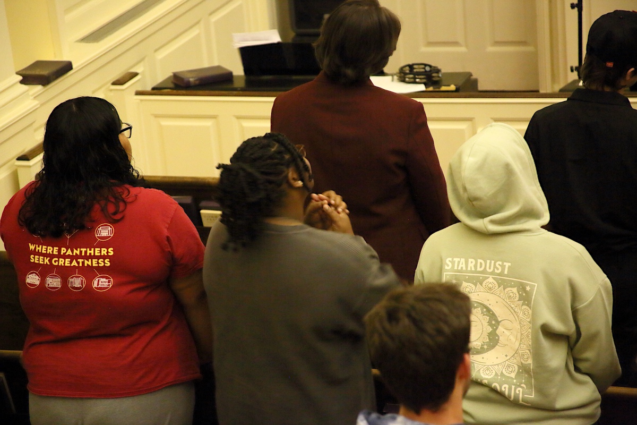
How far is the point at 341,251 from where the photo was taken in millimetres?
2836

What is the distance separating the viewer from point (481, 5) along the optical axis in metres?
13.0

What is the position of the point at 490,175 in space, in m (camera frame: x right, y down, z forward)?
(0.36, -0.08, 3.20)

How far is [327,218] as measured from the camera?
3420mm

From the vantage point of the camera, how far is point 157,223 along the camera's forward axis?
3.34 m

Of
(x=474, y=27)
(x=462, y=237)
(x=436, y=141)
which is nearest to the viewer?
(x=462, y=237)

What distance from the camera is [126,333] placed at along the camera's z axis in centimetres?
345

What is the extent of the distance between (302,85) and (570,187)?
0.82 m

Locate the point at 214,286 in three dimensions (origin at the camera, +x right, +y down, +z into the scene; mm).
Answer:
(-212, 150, 3062)

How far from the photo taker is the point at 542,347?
3.18 meters

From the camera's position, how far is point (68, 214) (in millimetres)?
3316

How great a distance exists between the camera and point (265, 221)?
2912 millimetres

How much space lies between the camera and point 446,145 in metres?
8.20

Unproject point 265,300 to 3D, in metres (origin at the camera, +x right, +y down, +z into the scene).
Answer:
(-0.10, 0.17, 2.89)

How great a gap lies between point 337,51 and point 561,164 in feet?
2.26

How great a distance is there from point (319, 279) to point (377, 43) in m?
1.34

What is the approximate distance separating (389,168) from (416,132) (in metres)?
0.12

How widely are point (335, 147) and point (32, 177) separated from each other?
3713 mm

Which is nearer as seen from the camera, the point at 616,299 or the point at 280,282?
the point at 280,282

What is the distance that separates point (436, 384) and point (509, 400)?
3.42ft

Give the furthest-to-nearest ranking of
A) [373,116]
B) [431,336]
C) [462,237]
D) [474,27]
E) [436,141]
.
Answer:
[474,27], [436,141], [373,116], [462,237], [431,336]

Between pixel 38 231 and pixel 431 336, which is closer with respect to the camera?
pixel 431 336

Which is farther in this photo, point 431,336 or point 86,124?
point 86,124
